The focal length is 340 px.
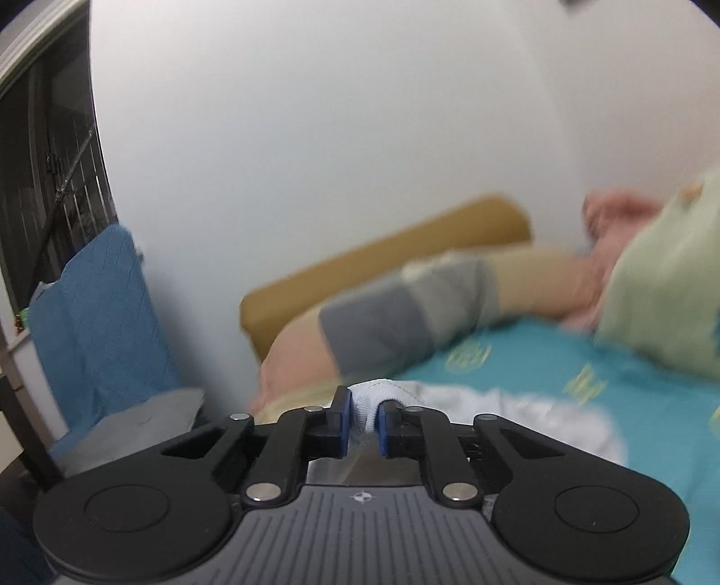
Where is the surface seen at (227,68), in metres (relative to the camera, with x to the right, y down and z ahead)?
(-0.421, -0.765, 0.776)

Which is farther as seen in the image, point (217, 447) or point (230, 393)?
point (230, 393)

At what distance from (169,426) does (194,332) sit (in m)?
0.413

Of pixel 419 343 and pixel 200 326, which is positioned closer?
pixel 419 343

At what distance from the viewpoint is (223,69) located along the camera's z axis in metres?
0.776

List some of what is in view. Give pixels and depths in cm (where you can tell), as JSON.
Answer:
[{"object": "white garment", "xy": [366, 407]}, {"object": "teal bed sheet", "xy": [530, 360], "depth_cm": 41.3}]

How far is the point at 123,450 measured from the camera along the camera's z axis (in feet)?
1.670

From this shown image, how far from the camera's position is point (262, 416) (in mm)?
481

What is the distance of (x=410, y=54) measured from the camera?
0.805 m

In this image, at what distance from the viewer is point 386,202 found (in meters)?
0.904

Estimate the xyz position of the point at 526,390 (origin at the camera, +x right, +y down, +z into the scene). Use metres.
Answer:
(0.194, 0.091, 0.359)

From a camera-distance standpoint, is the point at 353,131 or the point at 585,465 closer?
the point at 585,465

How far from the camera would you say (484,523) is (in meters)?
0.050

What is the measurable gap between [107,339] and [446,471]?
100.2 centimetres

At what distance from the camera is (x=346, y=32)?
30.47 inches

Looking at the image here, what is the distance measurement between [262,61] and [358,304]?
0.840 m

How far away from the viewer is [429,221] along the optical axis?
869mm

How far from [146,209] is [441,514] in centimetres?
113.2
